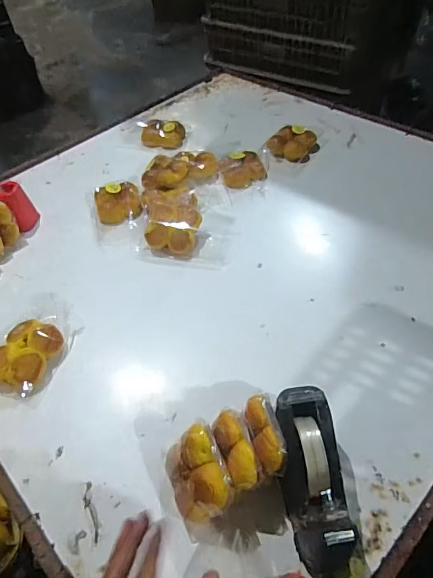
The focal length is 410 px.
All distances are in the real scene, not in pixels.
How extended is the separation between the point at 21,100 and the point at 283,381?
1761 millimetres

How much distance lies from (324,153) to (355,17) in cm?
42.0

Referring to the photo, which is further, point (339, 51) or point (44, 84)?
point (44, 84)

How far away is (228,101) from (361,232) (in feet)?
2.25

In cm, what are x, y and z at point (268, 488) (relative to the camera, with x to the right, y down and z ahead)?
(7.1, 27.5, 56.8)

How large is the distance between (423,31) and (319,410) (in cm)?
216.1

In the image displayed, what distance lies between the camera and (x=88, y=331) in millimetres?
775

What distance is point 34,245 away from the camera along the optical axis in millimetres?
946

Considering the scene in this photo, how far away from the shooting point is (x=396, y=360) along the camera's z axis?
69.5 centimetres

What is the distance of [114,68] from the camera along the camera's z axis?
2.20m

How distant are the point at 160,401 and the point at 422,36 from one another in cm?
218.5

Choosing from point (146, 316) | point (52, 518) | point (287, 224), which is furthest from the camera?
point (287, 224)

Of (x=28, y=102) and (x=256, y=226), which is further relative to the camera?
(x=28, y=102)

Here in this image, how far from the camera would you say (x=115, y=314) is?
2.587ft

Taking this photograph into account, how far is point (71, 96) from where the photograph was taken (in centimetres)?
208.3

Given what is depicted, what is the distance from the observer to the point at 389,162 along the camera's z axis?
101.8 cm

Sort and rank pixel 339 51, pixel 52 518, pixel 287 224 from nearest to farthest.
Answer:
1. pixel 52 518
2. pixel 287 224
3. pixel 339 51

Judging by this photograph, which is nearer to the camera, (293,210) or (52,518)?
(52,518)

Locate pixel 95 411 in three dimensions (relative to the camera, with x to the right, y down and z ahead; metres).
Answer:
(-0.199, 0.200, 0.678)

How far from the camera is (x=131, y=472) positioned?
2.026ft

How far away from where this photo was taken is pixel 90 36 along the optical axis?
93.34 inches

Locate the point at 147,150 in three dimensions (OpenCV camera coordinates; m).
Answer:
(-0.193, -0.389, 1.164)

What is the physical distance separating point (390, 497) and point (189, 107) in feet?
3.85
